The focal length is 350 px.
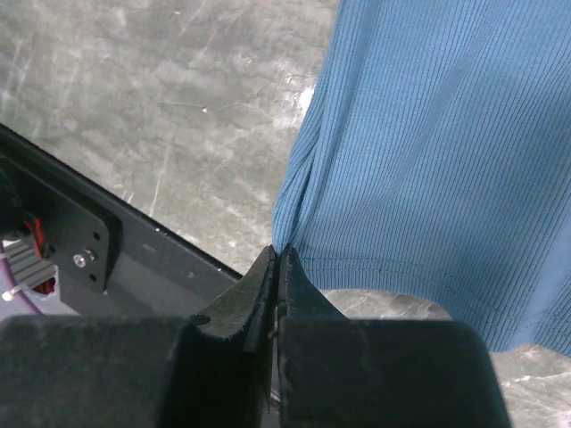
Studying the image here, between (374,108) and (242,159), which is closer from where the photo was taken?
(374,108)

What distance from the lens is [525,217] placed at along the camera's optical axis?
13.0 centimetres

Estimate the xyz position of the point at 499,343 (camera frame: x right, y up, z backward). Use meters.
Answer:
(0.088, -0.056, -0.147)

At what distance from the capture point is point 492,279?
142mm

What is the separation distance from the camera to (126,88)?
7.34 inches

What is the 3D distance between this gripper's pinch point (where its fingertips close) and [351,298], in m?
0.054

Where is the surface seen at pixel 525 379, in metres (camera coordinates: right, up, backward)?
(0.108, -0.077, -0.160)

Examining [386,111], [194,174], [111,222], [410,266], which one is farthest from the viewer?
[111,222]

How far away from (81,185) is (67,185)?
1.4cm

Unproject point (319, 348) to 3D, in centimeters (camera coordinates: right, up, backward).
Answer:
(0.2, -1.2, -3.2)

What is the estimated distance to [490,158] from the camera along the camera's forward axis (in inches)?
5.12

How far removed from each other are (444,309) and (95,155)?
21.5 centimetres

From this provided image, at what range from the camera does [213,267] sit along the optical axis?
0.689 ft

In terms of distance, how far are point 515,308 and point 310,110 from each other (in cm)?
11.6

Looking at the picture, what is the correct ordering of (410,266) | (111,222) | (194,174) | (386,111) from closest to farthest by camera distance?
(386,111) < (410,266) < (194,174) < (111,222)

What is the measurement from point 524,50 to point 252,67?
0.103 m

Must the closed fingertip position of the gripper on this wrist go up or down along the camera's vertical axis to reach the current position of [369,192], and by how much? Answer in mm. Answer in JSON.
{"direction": "up", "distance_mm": 27}

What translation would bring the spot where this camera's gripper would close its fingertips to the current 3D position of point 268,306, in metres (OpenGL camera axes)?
(-0.001, -0.006, 0.059)

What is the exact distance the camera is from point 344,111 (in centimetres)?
13.6

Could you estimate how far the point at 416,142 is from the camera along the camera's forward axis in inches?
5.37

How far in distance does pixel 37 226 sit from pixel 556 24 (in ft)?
1.005

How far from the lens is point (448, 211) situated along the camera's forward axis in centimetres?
14.2

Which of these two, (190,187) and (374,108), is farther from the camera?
(190,187)

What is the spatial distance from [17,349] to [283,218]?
0.397ft

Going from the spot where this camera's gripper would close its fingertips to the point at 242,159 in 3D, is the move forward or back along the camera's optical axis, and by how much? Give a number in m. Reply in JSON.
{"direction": "forward", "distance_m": 0.025}

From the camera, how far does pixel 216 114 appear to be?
17.0cm
